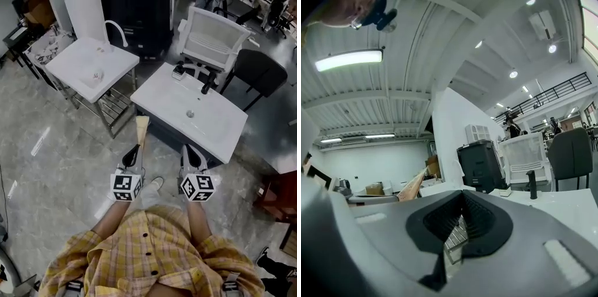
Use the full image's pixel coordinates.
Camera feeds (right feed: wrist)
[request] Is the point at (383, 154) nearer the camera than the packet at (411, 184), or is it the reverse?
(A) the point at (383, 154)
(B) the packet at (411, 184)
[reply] B
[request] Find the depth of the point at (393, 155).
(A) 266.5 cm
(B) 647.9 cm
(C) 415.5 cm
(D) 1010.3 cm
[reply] C
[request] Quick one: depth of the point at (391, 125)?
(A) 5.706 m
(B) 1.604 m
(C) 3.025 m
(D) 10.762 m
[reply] C
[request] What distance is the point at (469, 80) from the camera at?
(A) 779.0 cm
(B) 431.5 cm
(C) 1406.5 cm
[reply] B
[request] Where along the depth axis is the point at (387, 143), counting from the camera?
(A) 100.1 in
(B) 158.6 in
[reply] B
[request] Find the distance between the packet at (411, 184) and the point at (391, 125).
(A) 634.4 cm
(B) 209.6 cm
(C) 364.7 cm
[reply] C
